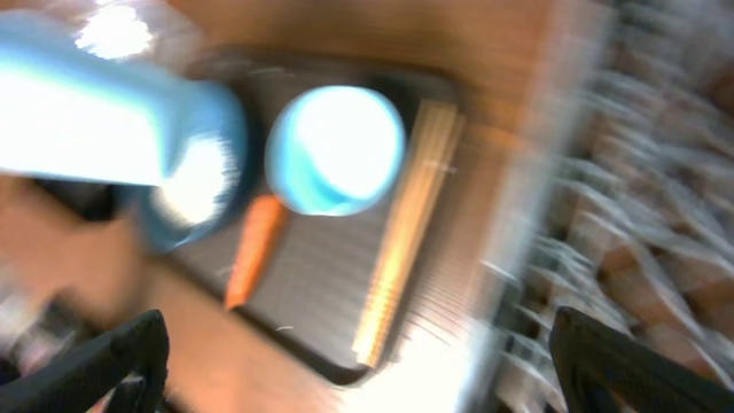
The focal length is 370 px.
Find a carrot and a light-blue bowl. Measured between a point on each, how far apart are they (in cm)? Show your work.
Carrot: at (266, 211), depth ≈ 38.9 cm
Light-blue bowl: at (335, 150), depth ≈ 36.2 cm
Difference in the image plane ≈ 9.5 cm
Depth difference = 38.9 - 36.2 = 2.7 cm
Straight-line distance = √(difference in the image plane² + depth difference²) = √(9.5² + 2.7²) = 9.9 cm
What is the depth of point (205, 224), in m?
0.45
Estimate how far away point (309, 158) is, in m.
0.36
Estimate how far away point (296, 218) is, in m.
0.40
